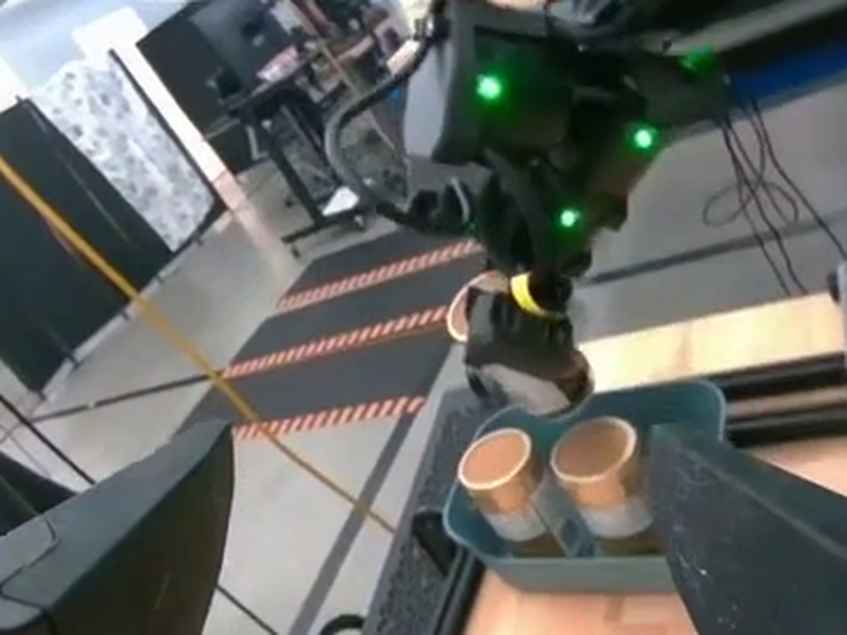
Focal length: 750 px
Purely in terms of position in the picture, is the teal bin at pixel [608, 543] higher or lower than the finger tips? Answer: lower
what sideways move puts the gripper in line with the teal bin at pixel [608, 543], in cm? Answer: right 14.1
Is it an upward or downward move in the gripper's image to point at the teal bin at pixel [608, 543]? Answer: down
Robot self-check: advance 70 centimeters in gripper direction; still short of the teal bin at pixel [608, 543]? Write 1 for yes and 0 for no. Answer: 0
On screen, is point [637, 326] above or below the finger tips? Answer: above
